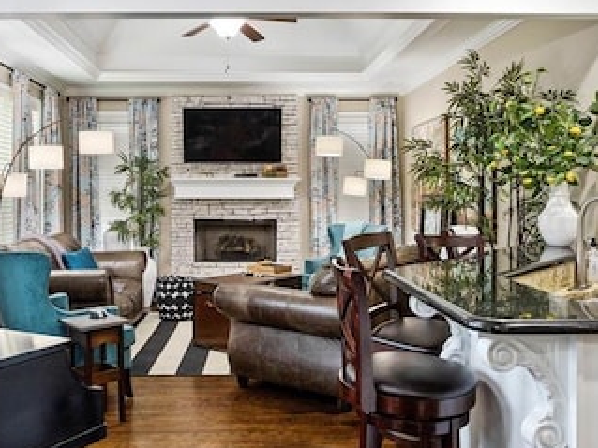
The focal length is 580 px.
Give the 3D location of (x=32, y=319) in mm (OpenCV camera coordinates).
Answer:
(-1717, 612, 3598)

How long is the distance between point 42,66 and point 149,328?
10.3 feet

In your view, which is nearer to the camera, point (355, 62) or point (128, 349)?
point (128, 349)

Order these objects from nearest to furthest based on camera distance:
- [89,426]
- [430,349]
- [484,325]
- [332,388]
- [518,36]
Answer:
[484,325], [89,426], [430,349], [332,388], [518,36]

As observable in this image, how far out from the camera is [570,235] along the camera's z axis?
145 inches

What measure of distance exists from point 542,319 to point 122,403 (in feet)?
9.04

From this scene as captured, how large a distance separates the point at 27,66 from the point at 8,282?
11.3ft

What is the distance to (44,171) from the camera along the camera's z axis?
21.2 ft

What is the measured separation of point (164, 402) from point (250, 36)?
3.63 m

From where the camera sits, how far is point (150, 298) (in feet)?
22.1

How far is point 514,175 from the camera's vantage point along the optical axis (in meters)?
3.81

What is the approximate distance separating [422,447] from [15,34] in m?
4.70

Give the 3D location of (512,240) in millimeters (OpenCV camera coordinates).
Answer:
(1712, 127, 4863)

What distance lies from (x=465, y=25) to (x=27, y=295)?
165 inches

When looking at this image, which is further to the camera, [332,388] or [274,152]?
[274,152]

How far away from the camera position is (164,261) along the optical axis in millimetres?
7793

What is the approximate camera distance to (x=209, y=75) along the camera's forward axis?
23.9ft

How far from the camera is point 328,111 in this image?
7.89 m

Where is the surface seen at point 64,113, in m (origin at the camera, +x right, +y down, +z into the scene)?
(-3.17, -1.49, 7.46)

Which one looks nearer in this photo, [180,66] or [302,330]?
[302,330]

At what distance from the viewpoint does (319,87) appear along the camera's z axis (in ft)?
25.6

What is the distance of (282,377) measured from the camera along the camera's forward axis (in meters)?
3.93

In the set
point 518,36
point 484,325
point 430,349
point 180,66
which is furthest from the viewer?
point 180,66
